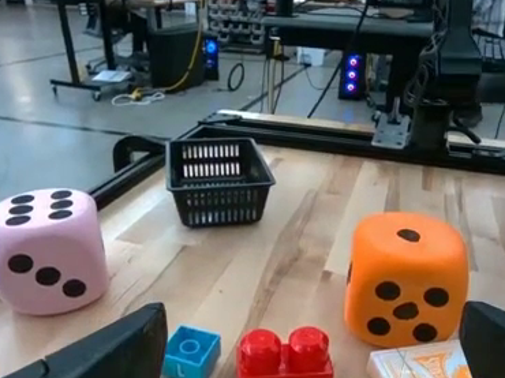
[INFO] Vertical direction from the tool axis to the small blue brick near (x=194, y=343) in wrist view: Down
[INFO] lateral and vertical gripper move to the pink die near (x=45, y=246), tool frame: Left by 18 cm, down by 6 cm
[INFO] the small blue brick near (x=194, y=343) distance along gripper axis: 17 cm
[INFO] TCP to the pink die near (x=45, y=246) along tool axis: 21 cm
